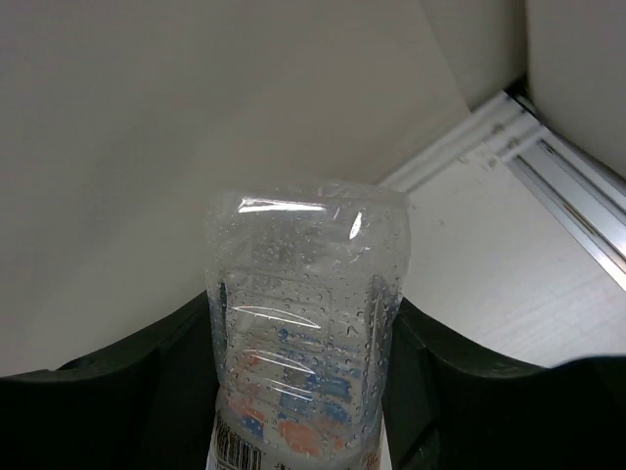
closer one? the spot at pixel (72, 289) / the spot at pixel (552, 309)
spot at pixel (552, 309)

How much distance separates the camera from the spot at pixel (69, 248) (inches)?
18.3

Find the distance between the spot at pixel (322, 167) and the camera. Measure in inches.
19.5

